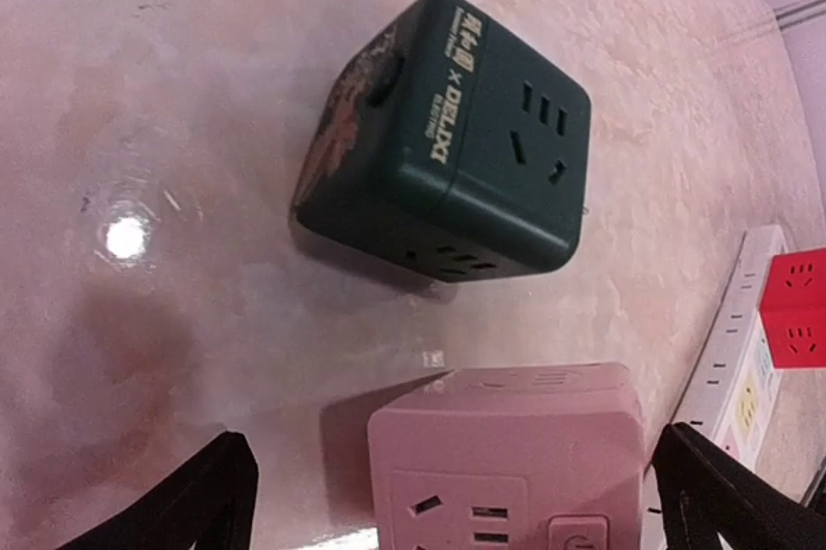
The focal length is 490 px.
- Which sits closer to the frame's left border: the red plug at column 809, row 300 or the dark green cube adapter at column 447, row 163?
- the dark green cube adapter
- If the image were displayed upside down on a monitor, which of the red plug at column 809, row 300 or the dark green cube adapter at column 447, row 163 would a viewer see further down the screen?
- the dark green cube adapter
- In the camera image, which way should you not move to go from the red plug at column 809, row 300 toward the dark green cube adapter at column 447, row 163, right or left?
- right
